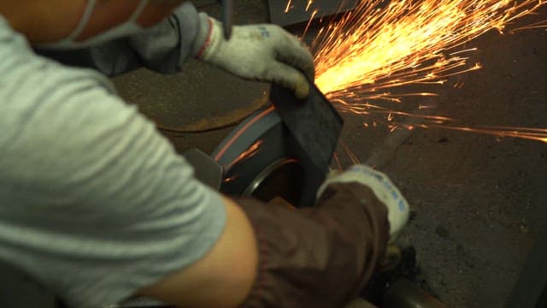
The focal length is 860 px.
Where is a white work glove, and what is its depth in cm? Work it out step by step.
Pixel: (257, 54)
Edges: (197, 36), (314, 72)
Apparent size = √((314 - 197)² + (72 - 36)²) = 122 px
Real size ≈ 16.0 cm
Distance = focal length × real size / apparent size = 860 × 16.0 / 122 = 112.8 cm
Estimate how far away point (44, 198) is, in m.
0.77
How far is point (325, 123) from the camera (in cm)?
111.2
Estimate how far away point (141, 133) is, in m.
0.79
